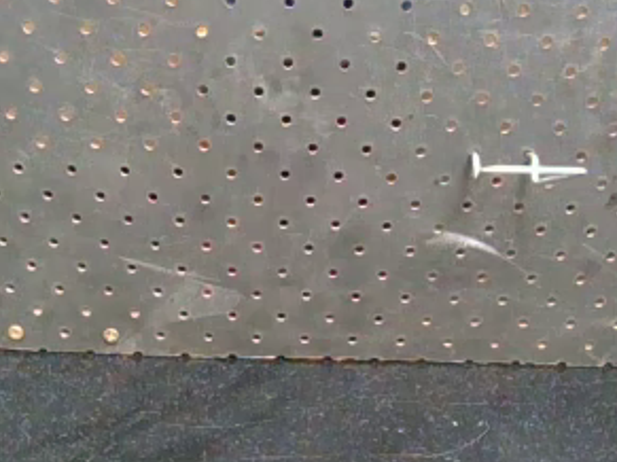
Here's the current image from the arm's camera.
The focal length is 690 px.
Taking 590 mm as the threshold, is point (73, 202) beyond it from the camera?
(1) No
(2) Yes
1
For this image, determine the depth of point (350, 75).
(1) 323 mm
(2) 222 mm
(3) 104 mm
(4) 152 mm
1
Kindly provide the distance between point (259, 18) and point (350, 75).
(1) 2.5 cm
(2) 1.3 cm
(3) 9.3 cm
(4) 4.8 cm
4
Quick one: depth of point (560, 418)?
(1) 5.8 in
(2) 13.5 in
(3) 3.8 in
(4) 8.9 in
2
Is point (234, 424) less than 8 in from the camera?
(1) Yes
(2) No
2
